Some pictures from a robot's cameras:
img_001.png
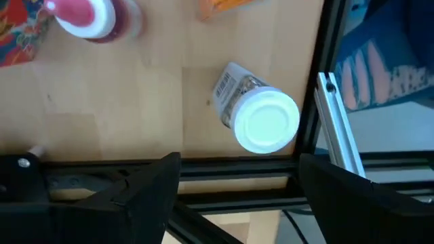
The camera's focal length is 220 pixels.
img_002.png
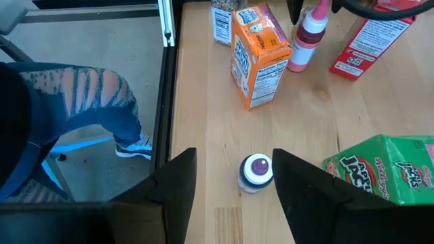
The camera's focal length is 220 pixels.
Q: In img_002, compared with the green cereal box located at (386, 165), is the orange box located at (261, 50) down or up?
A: up
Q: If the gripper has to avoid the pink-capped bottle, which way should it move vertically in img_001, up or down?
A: down
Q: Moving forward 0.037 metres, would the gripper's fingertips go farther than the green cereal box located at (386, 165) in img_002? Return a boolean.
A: false
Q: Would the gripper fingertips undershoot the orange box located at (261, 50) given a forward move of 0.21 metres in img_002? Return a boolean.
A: false
